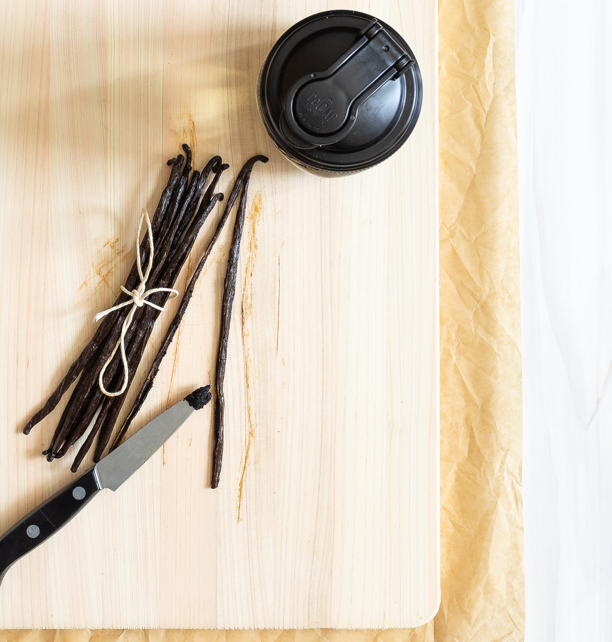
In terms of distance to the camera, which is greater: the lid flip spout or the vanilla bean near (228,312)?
The vanilla bean, I'd say.
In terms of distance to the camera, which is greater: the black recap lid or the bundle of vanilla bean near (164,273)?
The bundle of vanilla bean, I'd say.
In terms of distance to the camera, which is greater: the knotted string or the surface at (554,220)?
The surface at (554,220), I'd say.
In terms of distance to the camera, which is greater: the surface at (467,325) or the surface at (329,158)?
The surface at (467,325), I'd say.
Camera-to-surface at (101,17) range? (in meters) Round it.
Approximately 0.38 metres.
